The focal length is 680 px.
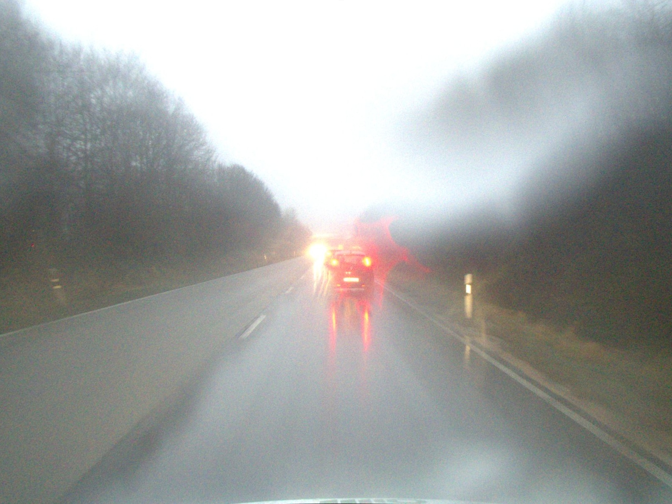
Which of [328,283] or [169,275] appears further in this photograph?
[169,275]

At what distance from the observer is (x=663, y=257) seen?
1531cm

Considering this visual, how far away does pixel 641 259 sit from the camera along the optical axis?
51.0ft

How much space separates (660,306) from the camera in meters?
14.7

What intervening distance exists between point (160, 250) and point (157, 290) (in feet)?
56.6

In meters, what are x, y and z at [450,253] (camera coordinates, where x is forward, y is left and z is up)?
(15.44, -2.60, -0.04)

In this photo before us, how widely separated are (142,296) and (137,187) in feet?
48.2

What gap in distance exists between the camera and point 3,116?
2005cm

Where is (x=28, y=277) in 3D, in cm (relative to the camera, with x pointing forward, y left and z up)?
(2073, 937, -74)

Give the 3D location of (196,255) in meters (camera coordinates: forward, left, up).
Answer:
(48.81, 10.03, -0.23)

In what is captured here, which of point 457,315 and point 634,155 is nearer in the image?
point 457,315

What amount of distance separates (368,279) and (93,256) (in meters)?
12.7

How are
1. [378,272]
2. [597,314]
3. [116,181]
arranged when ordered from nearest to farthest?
[597,314], [378,272], [116,181]

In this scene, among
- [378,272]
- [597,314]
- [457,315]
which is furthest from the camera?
[378,272]

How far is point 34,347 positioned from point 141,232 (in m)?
24.1

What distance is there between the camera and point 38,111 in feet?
74.3

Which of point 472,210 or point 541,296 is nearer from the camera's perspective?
point 541,296

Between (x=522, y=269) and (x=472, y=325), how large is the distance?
11.6m

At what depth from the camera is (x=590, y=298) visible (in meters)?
19.0

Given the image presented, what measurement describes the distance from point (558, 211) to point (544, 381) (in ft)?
56.4

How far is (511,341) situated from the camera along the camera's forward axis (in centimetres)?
1135

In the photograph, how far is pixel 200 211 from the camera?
52.2 meters

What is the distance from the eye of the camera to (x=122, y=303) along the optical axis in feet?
57.7
